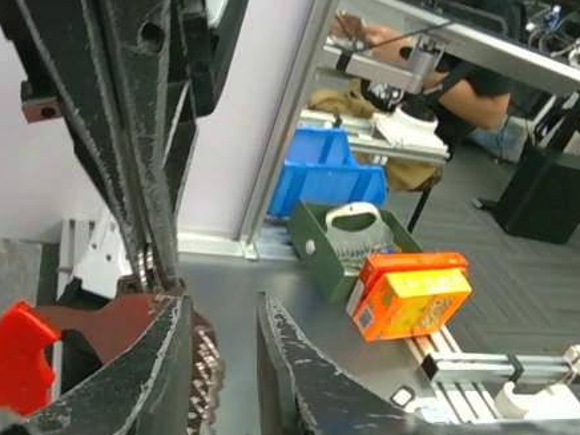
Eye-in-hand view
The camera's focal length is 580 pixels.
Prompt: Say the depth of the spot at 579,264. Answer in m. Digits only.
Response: 3.12

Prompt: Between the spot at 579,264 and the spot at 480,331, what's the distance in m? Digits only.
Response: 1.10

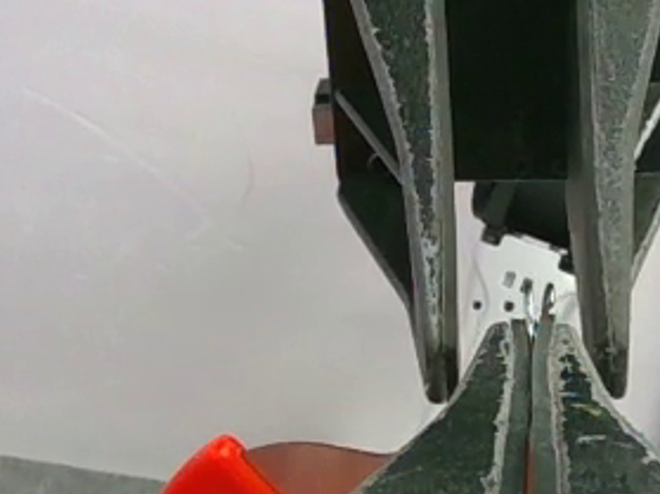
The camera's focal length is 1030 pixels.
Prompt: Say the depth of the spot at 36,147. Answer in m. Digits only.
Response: 0.82

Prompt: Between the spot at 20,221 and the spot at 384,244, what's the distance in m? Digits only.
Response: 0.68

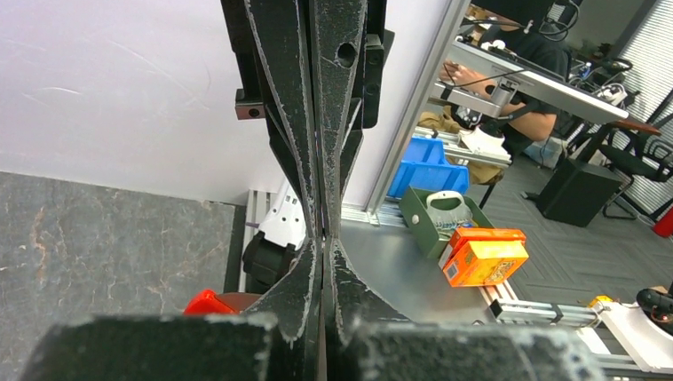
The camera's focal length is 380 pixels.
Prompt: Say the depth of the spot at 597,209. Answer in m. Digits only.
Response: 2.94

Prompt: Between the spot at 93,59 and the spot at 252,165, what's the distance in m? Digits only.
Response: 0.35

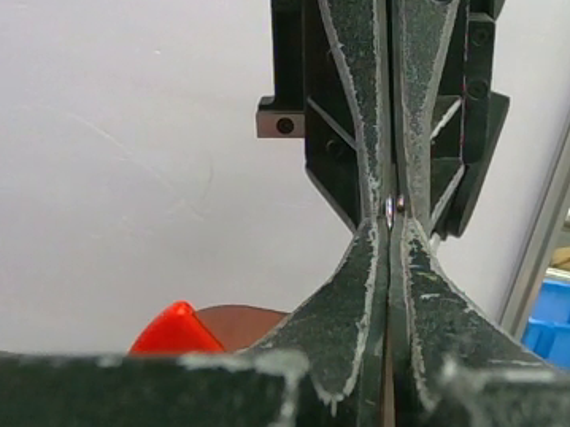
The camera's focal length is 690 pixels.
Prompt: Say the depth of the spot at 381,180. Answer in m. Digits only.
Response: 0.16

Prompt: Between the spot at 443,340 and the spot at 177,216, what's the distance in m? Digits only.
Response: 0.77

